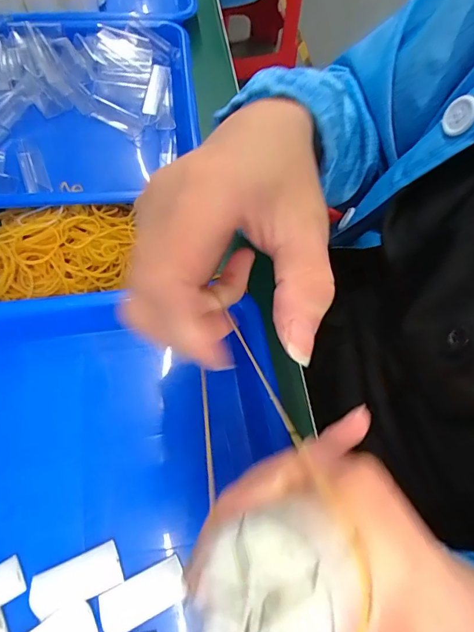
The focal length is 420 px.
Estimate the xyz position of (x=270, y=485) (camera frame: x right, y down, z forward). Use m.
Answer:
(0.010, 0.055, 0.142)

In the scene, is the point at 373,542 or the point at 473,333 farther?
the point at 473,333

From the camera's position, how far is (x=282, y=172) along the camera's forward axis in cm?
16.2

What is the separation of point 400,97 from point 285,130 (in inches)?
5.81

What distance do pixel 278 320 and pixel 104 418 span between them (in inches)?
6.52

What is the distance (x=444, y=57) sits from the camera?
10.08 inches

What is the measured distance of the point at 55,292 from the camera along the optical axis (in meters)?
0.284

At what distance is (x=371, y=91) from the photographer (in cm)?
30.0

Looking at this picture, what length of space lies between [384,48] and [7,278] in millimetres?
309

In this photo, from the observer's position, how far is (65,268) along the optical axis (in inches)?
11.21

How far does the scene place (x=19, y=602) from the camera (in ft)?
0.698

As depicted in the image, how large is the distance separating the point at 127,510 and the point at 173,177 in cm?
19.5

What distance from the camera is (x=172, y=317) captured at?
13.5 cm

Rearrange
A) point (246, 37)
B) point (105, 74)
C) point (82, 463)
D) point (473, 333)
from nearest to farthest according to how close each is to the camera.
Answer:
point (473, 333) < point (82, 463) < point (105, 74) < point (246, 37)

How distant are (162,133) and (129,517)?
1.077 feet

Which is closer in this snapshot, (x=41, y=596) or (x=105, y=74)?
(x=41, y=596)

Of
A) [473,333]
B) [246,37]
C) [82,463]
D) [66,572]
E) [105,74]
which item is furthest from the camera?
[246,37]

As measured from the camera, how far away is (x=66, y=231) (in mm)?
295

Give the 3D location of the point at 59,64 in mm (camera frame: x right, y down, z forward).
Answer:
(-174, -245, 377)

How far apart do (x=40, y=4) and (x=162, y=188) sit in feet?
1.369

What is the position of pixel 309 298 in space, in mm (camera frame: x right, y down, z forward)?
(23, -6, 140)

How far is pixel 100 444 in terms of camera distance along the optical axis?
254 mm
